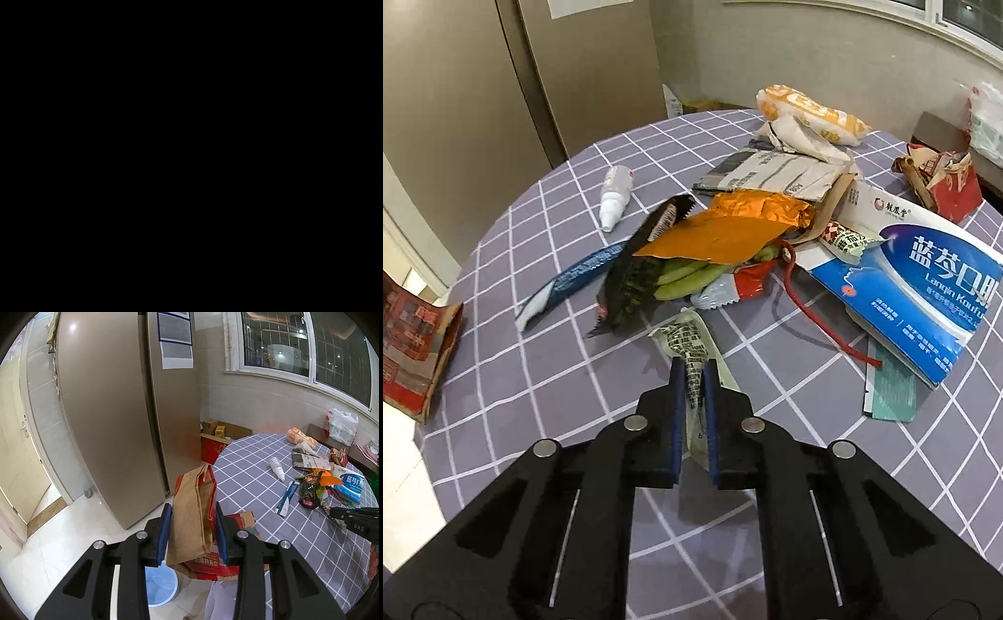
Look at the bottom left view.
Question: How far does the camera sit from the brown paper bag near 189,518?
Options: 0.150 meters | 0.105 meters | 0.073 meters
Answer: 0.105 meters

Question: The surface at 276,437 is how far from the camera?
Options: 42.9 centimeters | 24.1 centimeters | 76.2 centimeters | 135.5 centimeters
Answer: 42.9 centimeters

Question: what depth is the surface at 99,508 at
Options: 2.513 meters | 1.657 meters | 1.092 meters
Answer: 1.092 meters

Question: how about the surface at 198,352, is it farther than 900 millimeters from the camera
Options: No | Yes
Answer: Yes

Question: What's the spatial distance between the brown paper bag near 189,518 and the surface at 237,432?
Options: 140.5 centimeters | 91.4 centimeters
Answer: 140.5 centimeters

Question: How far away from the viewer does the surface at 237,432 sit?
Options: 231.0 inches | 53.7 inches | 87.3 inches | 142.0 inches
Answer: 53.7 inches

